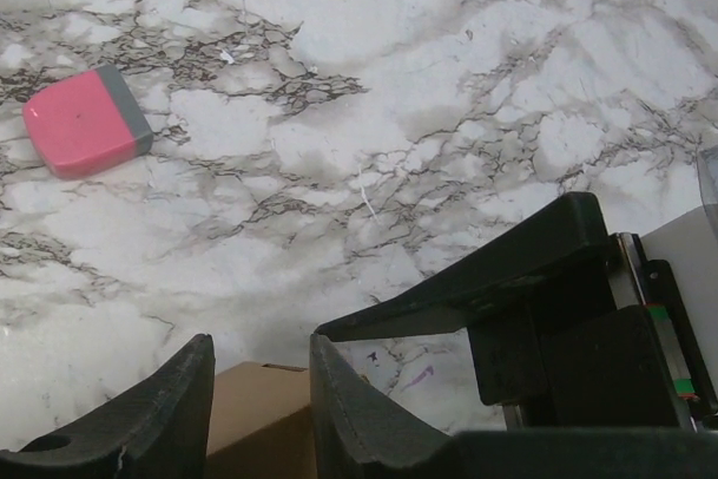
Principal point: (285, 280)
What translation, in cm, carries the fingertip point onto the pink eraser? Express it along the camera axes: x right, y down, z forward.
-8.9, -9.6, 9.4

